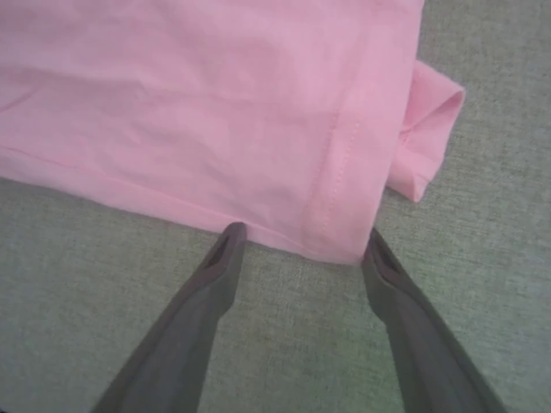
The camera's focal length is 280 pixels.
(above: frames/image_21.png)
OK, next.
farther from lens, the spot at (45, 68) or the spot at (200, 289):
The spot at (45, 68)
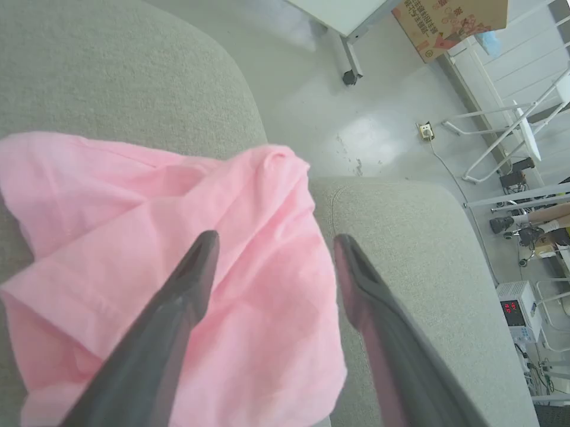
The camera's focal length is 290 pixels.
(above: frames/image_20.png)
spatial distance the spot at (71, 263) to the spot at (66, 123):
4 inches
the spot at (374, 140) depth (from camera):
51 inches
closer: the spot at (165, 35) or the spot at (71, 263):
The spot at (71, 263)
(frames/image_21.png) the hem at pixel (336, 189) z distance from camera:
4 inches
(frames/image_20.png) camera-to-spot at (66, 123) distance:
6 inches
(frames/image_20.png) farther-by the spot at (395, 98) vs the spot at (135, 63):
54 inches
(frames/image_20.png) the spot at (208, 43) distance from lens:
12 inches
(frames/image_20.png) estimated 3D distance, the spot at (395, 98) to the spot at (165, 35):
62 inches
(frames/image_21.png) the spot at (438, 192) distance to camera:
4 inches
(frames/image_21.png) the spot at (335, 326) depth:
4 inches
